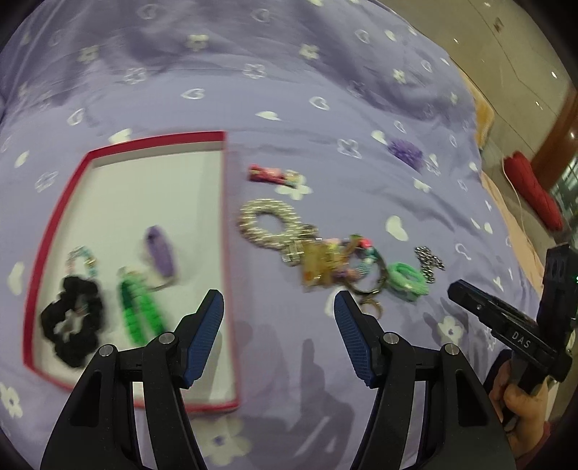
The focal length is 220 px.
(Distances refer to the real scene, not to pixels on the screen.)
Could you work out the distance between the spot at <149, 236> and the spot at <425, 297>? 29.0 centimeters
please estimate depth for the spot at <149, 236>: 17.0 centimeters
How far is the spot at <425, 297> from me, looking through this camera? 20.8 centimeters
